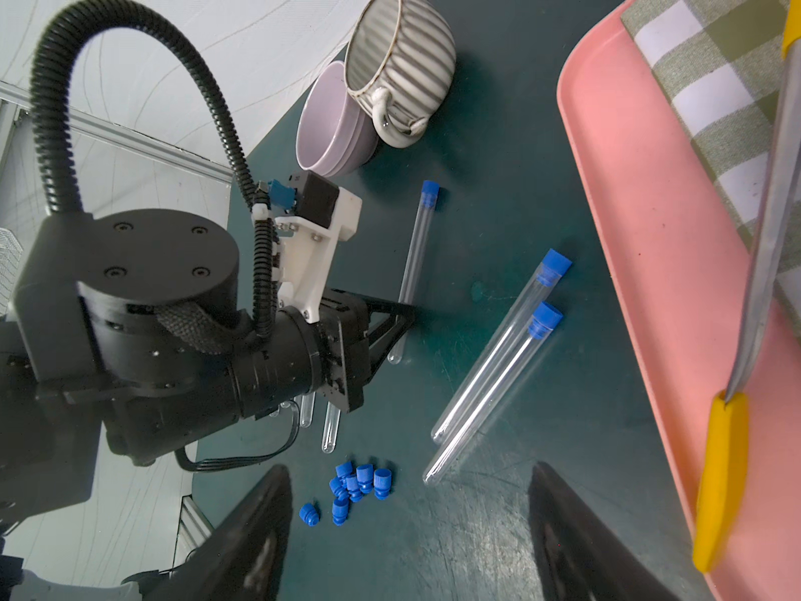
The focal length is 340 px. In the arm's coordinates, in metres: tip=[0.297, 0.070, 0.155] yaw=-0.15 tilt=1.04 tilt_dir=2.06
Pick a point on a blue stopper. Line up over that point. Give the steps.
Blue stopper: pixel (307, 512)
Spot straight below the gripper: (592, 446)
Offset right in the image ≈ -0.303 m
Offset up in the image ≈ -0.085 m
Image right, in the arm's axes = (cos(yaw), sin(yaw)) = (cos(-0.15), sin(-0.15)) = (0.989, -0.149)
Image up, in the arm's axes = (-sin(yaw), cos(yaw)) = (0.149, 0.989)
Move = offset right × image right + offset up × image up = -0.303 × (0.989, -0.149) + (-0.085) × (0.149, 0.989) = (-0.312, -0.039) m
Target = tip + move = (0.297, 0.070) + (-0.312, -0.039) = (-0.015, 0.031) m
Distance to move = √((-0.312)² + (-0.039)²) = 0.314 m
Lined up to begin with (within 0.02 m)? 0.314 ≥ 0.02, so no
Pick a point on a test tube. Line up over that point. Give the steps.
Test tube: pixel (554, 266)
Spot straight below the gripper: (592, 446)
Offset right in the image ≈ -0.003 m
Offset up in the image ≈ 0.102 m
Image right, in the arm's axes = (cos(yaw), sin(yaw)) = (cos(-0.15), sin(-0.15)) = (0.989, -0.149)
Image up, in the arm's axes = (-sin(yaw), cos(yaw)) = (0.149, 0.989)
Move = offset right × image right + offset up × image up = -0.003 × (0.989, -0.149) + 0.102 × (0.149, 0.989) = (0.012, 0.101) m
Target = tip + move = (0.297, 0.070) + (0.012, 0.101) = (0.309, 0.171) m
Distance to move = √(0.012² + 0.101²) = 0.102 m
Lined up to begin with (within 0.02 m)? 0.102 ≥ 0.02, so no
